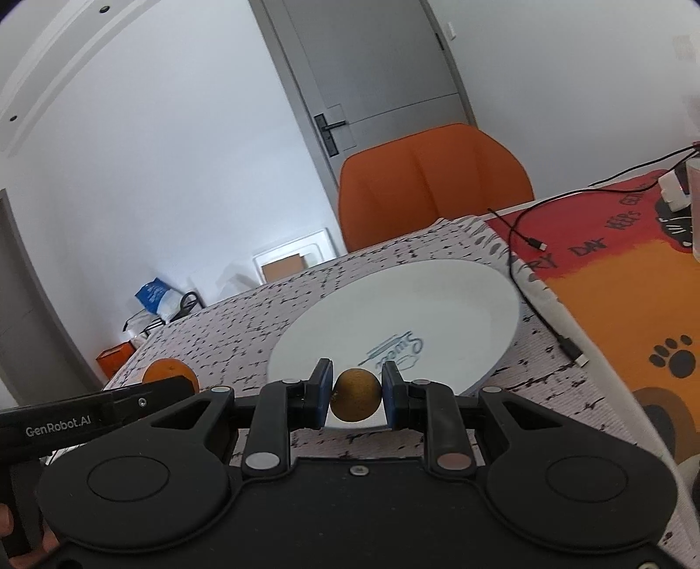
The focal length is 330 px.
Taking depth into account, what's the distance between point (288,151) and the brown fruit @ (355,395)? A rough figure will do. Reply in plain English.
As the crow flies, point (288,151) to the brown fruit @ (355,395) is 66 in.
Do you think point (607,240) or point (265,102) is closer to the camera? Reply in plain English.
Out of point (607,240) and point (265,102), closest to the camera is point (607,240).
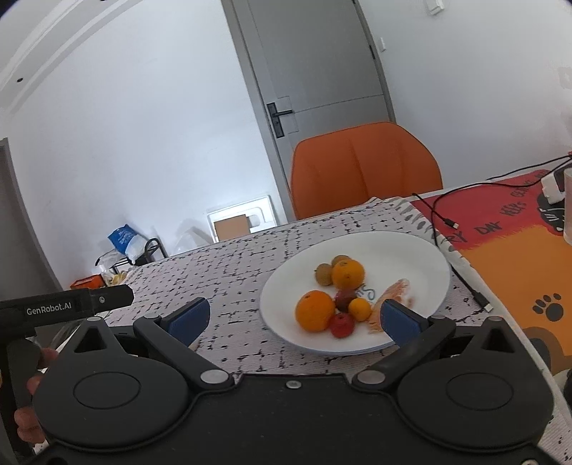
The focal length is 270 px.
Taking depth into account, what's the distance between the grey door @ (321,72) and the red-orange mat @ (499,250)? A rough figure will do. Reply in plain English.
As the crow flies, the grey door @ (321,72) to the red-orange mat @ (499,250) is 62 in.
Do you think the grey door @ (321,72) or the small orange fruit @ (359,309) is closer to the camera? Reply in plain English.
Out of the grey door @ (321,72) and the small orange fruit @ (359,309), closest to the camera is the small orange fruit.
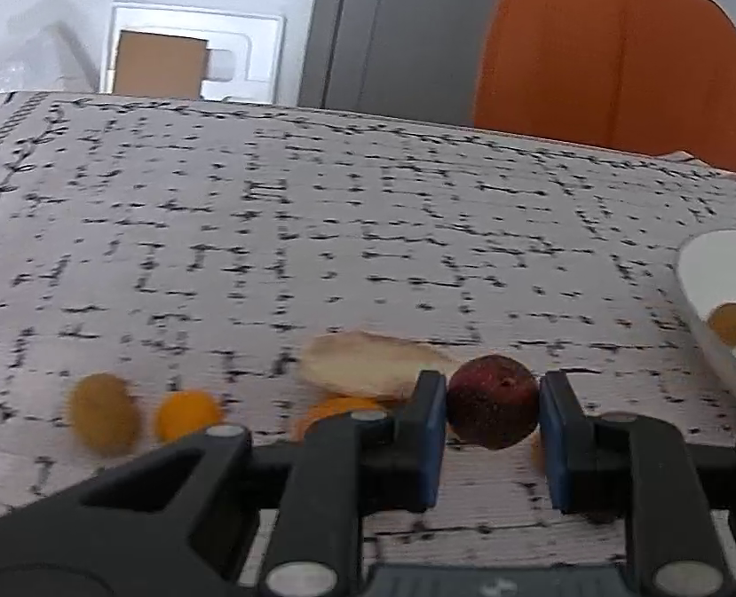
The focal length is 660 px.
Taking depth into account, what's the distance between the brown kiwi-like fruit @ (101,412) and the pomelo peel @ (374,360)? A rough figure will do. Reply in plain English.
As the crow flies, the brown kiwi-like fruit @ (101,412) to the pomelo peel @ (374,360) is 4 in.
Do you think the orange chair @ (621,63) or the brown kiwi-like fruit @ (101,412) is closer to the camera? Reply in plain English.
Out of the orange chair @ (621,63) and the brown kiwi-like fruit @ (101,412), closest to the camera is the brown kiwi-like fruit.
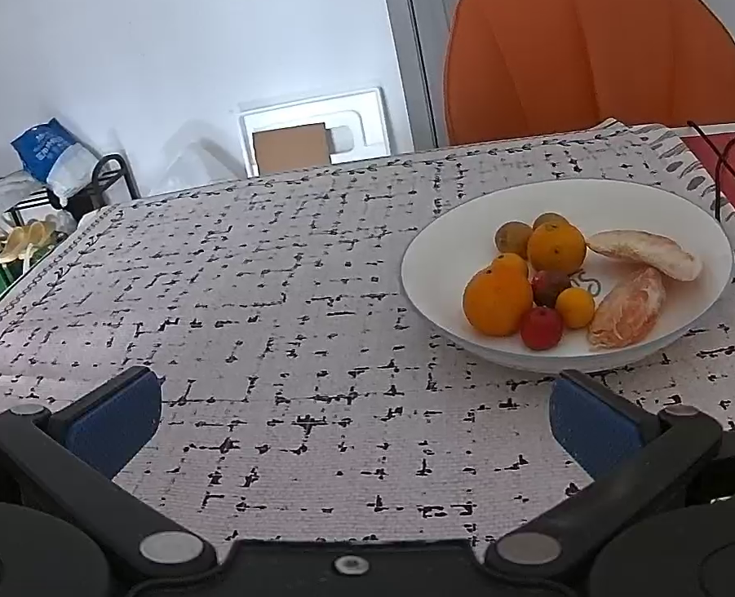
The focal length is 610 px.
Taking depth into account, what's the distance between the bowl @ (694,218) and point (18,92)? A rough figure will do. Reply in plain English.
As the crow flies, the bowl @ (694,218) to point (18,92) is 89 in.
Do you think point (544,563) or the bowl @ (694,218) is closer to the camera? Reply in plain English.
Out of point (544,563) and the bowl @ (694,218), closest to the camera is point (544,563).
